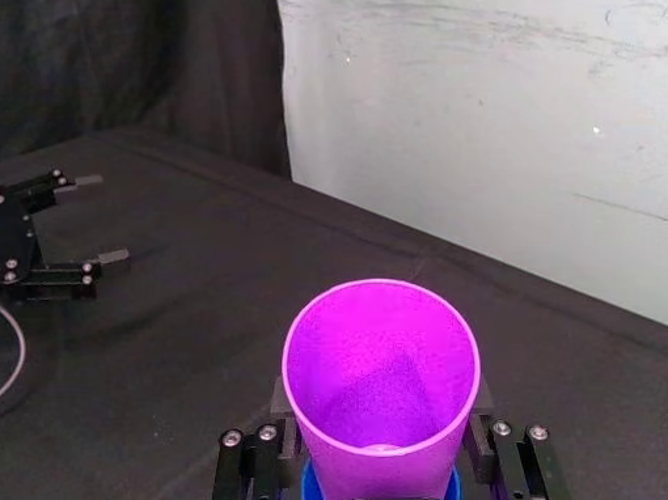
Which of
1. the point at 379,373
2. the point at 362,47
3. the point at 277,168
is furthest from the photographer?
the point at 277,168

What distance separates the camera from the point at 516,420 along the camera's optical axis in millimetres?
327

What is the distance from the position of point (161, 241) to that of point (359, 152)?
0.463 metres

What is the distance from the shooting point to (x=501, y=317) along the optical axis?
40.6 centimetres

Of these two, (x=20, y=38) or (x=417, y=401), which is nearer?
(x=417, y=401)

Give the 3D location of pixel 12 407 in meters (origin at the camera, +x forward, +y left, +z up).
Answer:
(0.357, 0.219, -0.107)

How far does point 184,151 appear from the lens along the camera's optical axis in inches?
28.30

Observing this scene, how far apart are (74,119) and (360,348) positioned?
72.7cm

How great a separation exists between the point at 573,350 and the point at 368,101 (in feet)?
1.870

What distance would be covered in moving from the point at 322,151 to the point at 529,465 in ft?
2.811

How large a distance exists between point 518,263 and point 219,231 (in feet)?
1.520

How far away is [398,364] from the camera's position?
0.189m

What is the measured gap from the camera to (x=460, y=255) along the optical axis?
1.562 feet

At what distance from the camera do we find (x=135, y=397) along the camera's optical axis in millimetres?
359

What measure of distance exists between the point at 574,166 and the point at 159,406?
556 mm

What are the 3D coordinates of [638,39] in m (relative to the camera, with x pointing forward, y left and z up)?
(0.534, -0.327, 0.226)

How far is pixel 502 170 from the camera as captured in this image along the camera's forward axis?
72.0cm

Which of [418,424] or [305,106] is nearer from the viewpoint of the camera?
[418,424]

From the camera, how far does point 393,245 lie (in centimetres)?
50.0

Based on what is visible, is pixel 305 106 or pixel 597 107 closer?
pixel 597 107

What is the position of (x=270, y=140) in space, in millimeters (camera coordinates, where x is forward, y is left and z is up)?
(848, 104, 181)

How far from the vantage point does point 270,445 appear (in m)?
0.154

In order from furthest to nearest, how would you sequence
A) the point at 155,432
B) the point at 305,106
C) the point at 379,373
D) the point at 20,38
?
the point at 305,106
the point at 20,38
the point at 155,432
the point at 379,373
